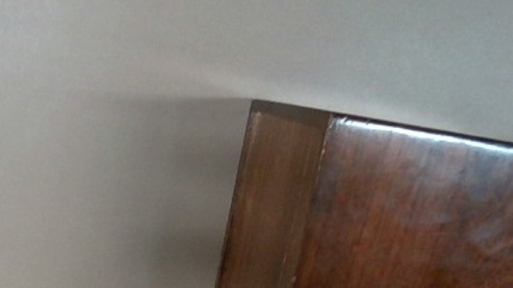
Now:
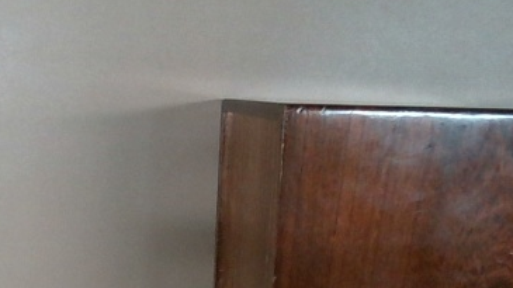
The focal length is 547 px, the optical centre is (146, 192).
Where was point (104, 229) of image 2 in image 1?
[118, 210]
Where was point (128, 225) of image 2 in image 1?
[142, 209]
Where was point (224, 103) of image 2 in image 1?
[254, 102]
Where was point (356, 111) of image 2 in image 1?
[397, 129]
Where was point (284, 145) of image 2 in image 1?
[324, 151]
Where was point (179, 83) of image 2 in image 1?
[212, 77]
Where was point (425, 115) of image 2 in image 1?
[461, 142]
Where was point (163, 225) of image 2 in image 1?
[176, 214]
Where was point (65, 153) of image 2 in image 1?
[90, 130]
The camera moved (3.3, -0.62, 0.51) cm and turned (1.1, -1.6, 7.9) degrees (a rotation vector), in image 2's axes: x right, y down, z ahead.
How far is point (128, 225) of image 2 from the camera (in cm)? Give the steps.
Same point in image 1: (142, 209)
Lens distortion: small
With the camera's turn undone = (142, 209) rotated by (-1.1, 1.6, -7.9) degrees = (160, 219)
Disparity in x = 160 - 128 = 32 px
Pixels from centre = 160 - 146 = 14 px
Depth = (focal length · move right - pixels from centre · move ahead) / disparity = (547 · 3.3 - 14 · 0.51) / 32 = (1805.1 - 7.14) / 32 = 1797.96 / 32 = 56.2 cm
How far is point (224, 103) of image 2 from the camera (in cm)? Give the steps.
Same point in image 1: (254, 102)
Lens distortion: small
With the camera's turn undone = (254, 102) rotated by (-1.1, 1.6, -7.9) degrees = (257, 97)
Disparity in x = 257 - 224 = 33 px
Pixels from centre = 257 - 146 = 111 px
Depth = (focal length · move right - pixels from centre · move ahead) / disparity = (547 · 3.3 - 111 · 0.51) / 33 = (1805.1 - 56.61) / 33 = 1748.49 / 33 = 53.0 cm
